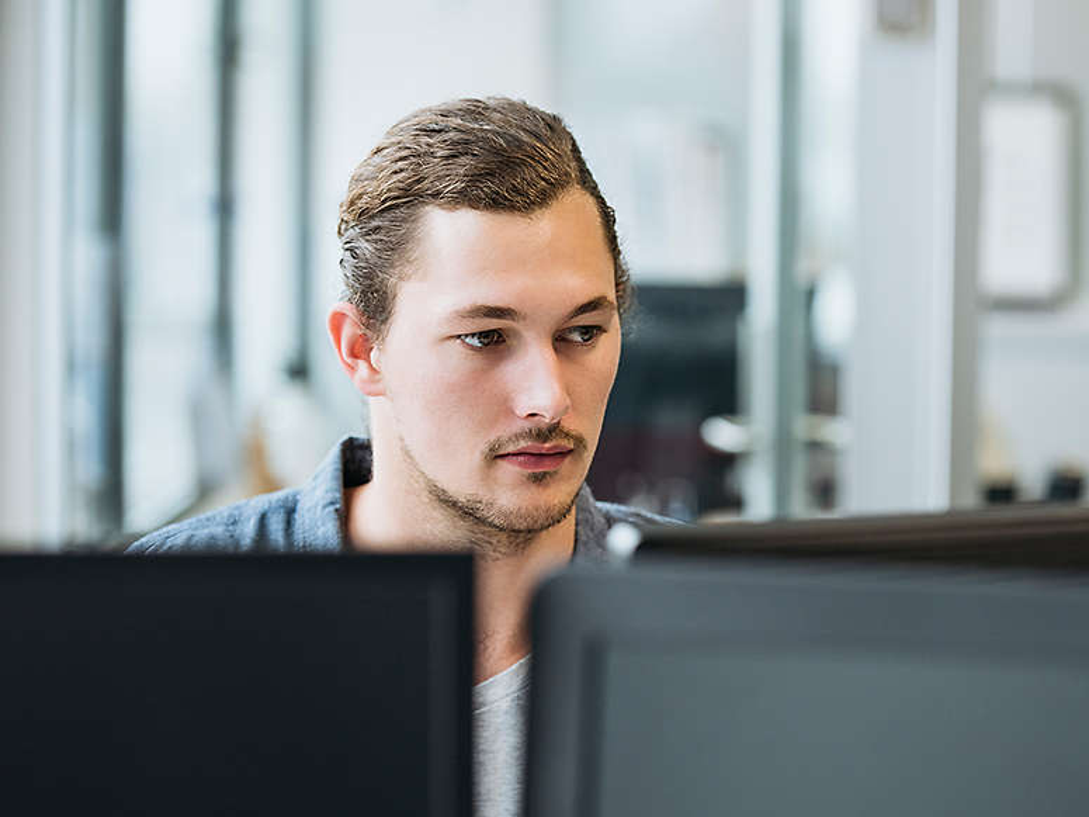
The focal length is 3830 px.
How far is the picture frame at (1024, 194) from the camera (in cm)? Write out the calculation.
Endpoints: (1034, 79), (1028, 310)
Physical size ≈ 37.6 cm
Apparent size = √((1034 − 1028)² + (310 − 79)²) = 231 px
Distance = focal length × physical size ÷ apparent size = 3830 × 37.6 ÷ 231 = 623.4 cm
